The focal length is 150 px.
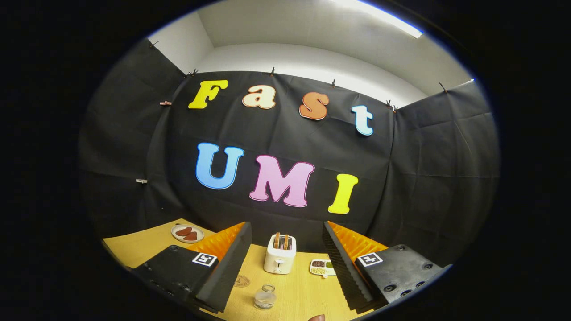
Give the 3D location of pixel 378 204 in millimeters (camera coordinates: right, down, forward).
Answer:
(644, 318, 889)

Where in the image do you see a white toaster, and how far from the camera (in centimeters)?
(279, 259), 47.2 centimeters

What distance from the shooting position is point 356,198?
2.879ft

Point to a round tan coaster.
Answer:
(241,281)

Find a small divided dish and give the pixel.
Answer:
(321, 267)

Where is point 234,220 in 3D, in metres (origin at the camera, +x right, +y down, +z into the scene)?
(-0.346, 0.386, 0.815)

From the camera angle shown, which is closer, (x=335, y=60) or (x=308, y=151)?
(x=308, y=151)

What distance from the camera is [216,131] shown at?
34.49 inches

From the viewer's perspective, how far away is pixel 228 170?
33.04 inches

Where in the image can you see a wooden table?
(303, 289)

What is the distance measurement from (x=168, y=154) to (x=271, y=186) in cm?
86.5

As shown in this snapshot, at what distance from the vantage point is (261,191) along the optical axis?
0.832 metres

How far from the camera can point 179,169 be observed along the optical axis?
2.745ft

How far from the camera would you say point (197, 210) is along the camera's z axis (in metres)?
0.815

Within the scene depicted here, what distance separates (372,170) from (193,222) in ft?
4.454

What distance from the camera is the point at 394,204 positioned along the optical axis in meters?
0.837

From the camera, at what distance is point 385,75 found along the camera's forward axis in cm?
113.8

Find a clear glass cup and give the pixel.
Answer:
(265, 298)

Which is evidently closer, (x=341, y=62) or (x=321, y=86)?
(x=321, y=86)

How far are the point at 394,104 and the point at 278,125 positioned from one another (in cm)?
123.2

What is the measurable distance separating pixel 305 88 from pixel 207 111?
0.767 metres
